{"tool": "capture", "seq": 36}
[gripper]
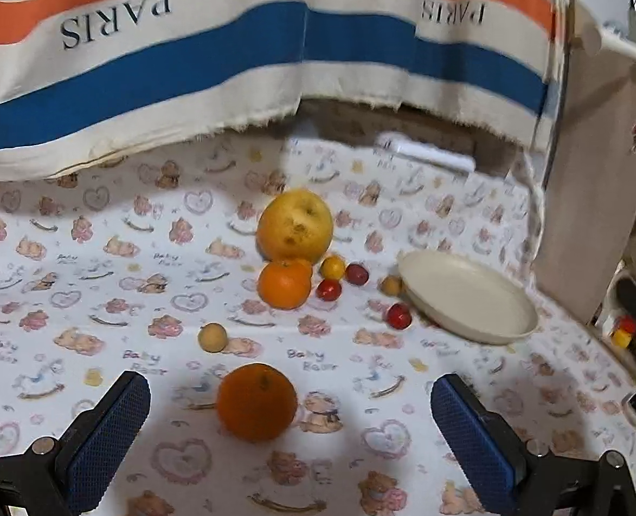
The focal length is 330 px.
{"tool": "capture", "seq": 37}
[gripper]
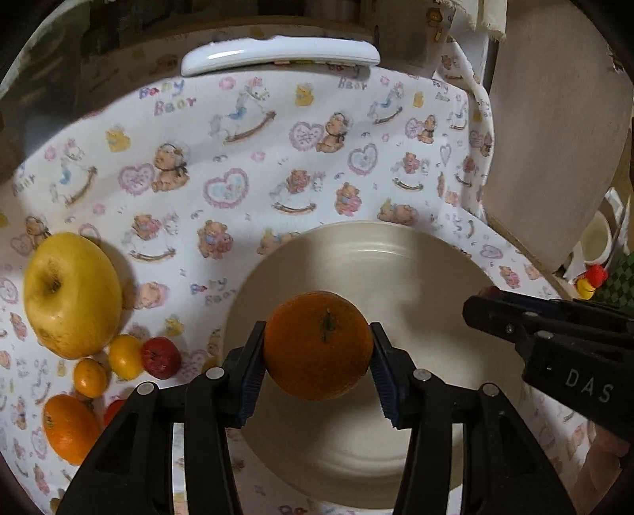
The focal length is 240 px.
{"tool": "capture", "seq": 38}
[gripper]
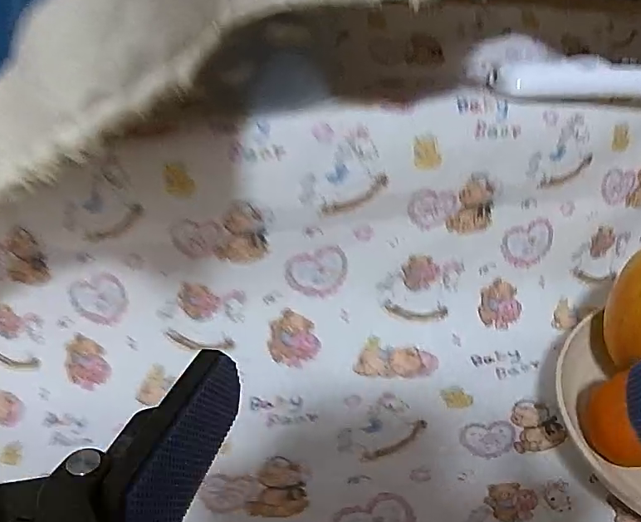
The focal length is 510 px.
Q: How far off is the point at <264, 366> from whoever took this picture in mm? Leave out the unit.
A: 299
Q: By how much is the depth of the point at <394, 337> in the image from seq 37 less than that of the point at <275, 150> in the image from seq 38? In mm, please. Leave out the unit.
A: 110
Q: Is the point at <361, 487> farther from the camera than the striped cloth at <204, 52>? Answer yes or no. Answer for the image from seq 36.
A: no
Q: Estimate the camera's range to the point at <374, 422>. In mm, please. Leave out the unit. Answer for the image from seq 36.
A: 211
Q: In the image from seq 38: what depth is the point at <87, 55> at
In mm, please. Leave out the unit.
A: 133
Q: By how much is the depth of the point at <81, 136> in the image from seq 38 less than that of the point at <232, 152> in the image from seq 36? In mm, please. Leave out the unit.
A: 230
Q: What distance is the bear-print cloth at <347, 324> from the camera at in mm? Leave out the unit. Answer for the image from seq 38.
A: 308
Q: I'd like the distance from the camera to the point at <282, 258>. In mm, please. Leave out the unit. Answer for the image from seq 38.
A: 292
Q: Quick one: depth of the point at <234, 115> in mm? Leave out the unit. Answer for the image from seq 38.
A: 262
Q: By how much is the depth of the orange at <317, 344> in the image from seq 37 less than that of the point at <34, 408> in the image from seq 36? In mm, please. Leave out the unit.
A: 54
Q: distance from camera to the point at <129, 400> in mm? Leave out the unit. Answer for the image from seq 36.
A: 82
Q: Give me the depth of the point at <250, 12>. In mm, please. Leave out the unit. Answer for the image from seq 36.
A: 236
